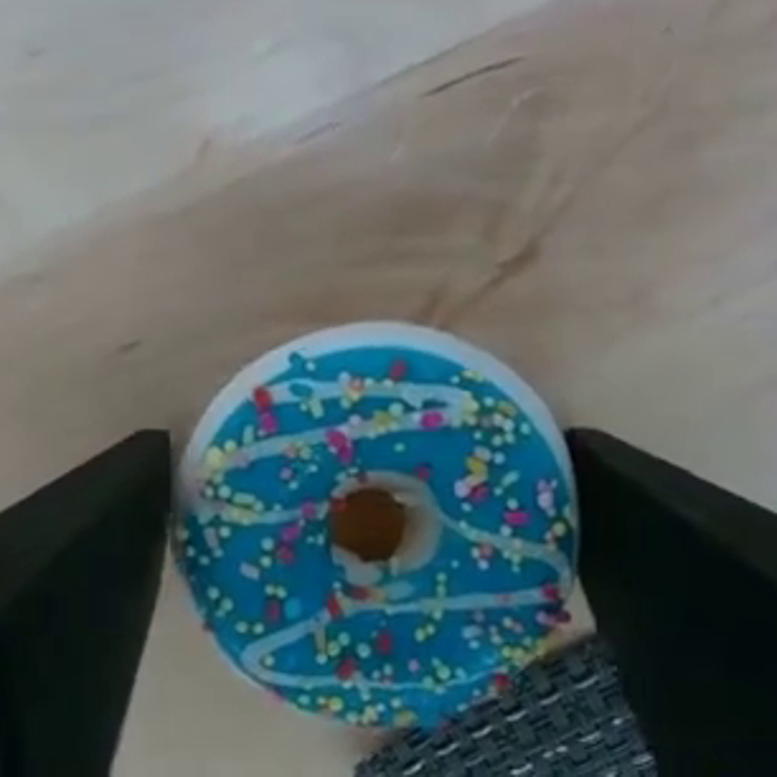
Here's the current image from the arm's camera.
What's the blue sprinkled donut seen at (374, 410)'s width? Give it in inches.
Approx. 1.7 inches.

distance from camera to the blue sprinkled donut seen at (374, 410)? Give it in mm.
Approx. 87 millimeters.

